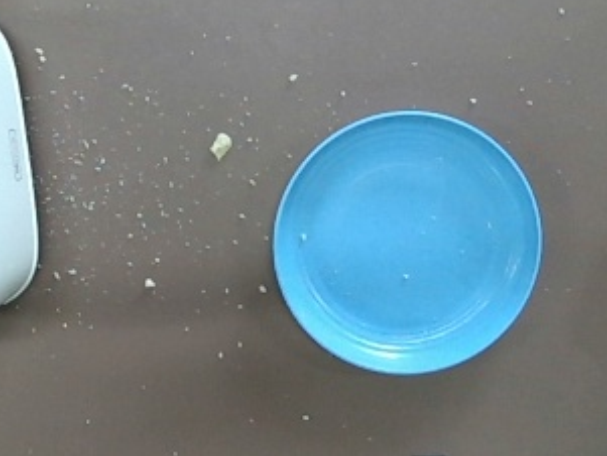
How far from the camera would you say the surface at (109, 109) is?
587 millimeters.
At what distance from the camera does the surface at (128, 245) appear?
604 millimeters.
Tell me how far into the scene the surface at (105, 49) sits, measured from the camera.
579 millimeters.
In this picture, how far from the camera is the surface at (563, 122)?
604 millimeters.
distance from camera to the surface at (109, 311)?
612 millimeters.
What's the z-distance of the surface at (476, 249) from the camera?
609 millimeters.
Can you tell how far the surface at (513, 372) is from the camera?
634 millimeters.
